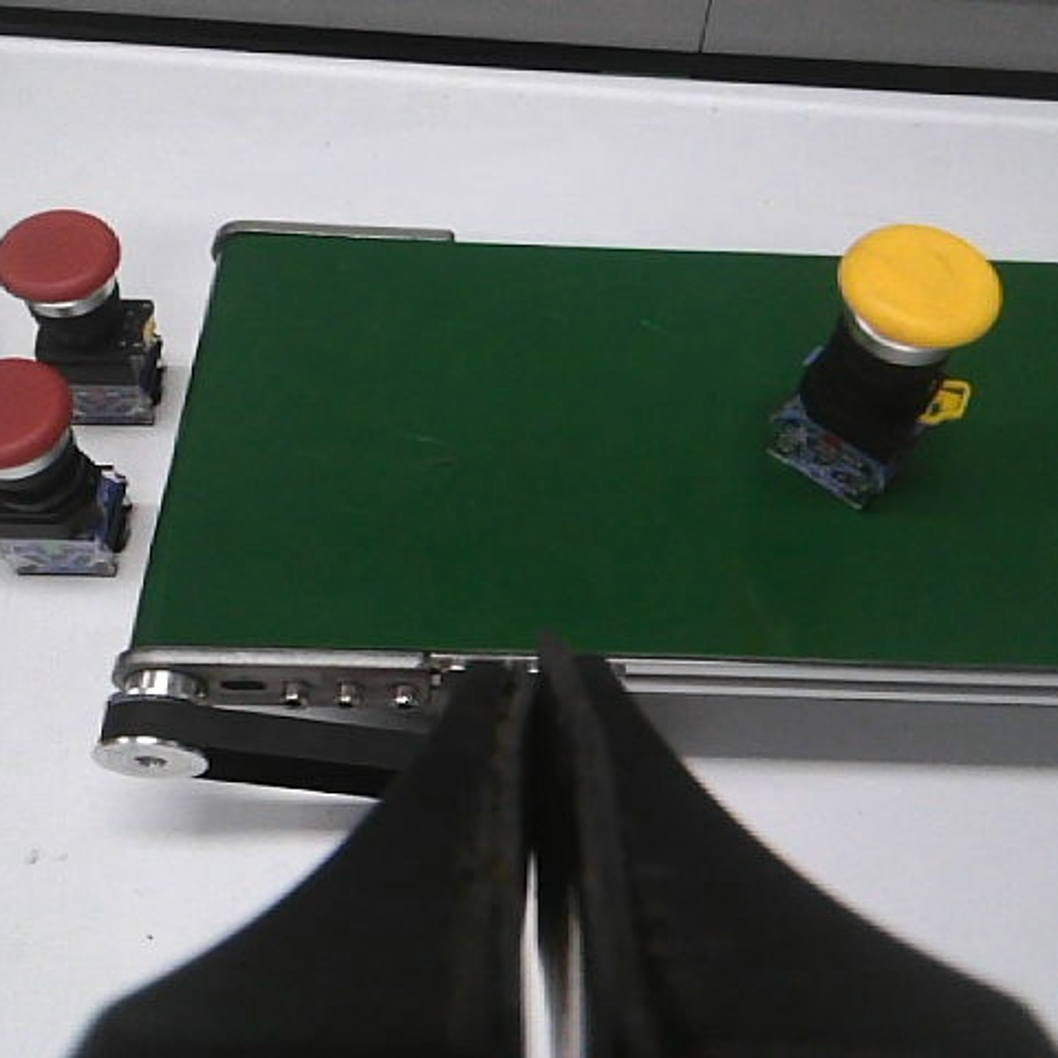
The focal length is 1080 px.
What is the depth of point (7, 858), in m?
0.313
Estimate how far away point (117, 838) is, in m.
0.318
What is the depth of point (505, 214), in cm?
47.0
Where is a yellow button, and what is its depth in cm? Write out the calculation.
Location: (915, 281)
Edges: (840, 286), (999, 286)
Size in the image = 999 - 840 = 159 px
True size ~ 3.8 cm
Depth = focal length * true size / size in the image = 1080 * 3.8 / 159 = 25.8 cm
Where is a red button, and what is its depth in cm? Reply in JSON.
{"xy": [58, 254], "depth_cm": 34.2}
